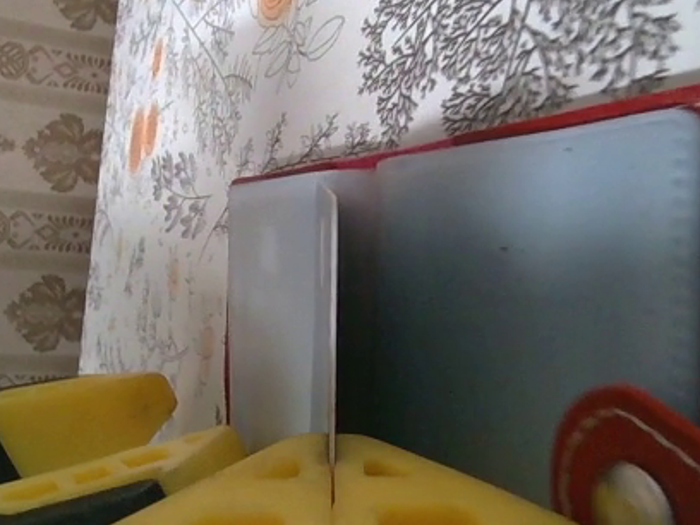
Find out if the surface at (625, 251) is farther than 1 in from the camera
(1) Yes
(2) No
1

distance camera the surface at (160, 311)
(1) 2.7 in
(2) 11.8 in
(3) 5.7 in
2

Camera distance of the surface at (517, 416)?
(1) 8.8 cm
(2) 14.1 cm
1

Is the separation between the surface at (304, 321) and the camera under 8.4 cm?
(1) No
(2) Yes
1

